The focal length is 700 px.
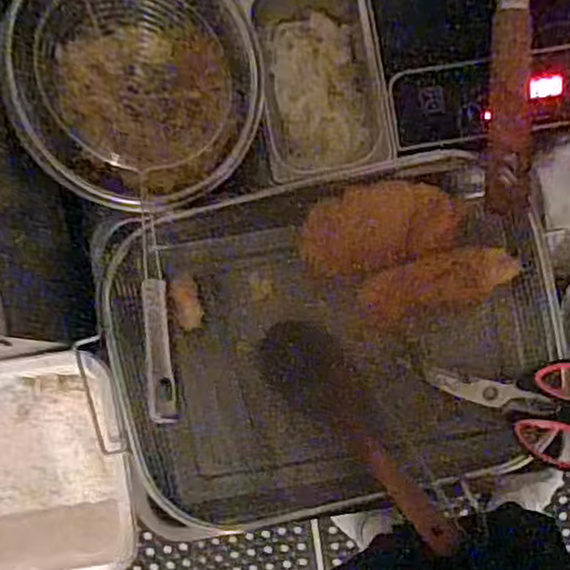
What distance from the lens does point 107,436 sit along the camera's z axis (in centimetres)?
60.3

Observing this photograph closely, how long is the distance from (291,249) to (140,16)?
8.51 inches

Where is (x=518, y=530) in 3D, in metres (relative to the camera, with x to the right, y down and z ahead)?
(0.188, 0.197, 0.518)

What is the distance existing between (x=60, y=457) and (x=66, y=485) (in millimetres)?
28

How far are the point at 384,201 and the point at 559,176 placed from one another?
161 millimetres

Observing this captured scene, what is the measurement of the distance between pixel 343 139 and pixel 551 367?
0.896 feet

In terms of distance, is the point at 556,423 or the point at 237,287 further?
the point at 237,287

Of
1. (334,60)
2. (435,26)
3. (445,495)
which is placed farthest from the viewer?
(334,60)

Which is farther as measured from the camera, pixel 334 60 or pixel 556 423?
pixel 334 60

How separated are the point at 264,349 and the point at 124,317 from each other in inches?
5.13

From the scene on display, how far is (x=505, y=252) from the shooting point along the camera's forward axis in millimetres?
610

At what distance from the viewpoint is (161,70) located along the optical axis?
2.147 ft

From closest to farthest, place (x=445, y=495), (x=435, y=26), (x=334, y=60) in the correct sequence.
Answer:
(x=445, y=495), (x=435, y=26), (x=334, y=60)

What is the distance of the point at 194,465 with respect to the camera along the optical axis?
2.135 ft

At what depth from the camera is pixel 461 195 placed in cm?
61.0

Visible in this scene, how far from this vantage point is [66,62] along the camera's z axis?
2.014 ft

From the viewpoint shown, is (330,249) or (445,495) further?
(330,249)

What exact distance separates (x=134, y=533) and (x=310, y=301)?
0.864 feet

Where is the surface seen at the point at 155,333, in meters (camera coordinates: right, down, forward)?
(-0.091, 0.039, 0.519)

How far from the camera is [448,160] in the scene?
611 mm

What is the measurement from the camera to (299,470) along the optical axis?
2.160ft

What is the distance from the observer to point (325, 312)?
65.8cm

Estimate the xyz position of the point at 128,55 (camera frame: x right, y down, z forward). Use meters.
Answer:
(-0.122, -0.177, 0.639)
